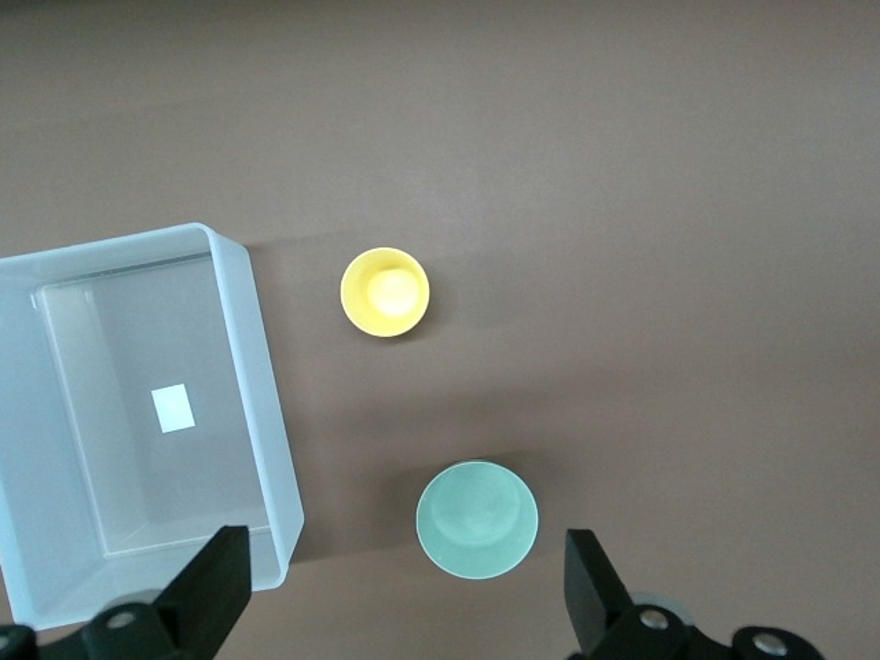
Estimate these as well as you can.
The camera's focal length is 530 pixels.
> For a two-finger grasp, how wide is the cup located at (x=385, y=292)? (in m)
About 0.084 m.
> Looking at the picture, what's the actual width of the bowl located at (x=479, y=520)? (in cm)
I'd put it at 12.2 cm.
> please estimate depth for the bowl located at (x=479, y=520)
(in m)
Roughly 0.558 m.
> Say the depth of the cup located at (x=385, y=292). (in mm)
528 mm, roughly.
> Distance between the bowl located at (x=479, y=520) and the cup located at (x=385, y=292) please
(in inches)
roughly 10.1 in
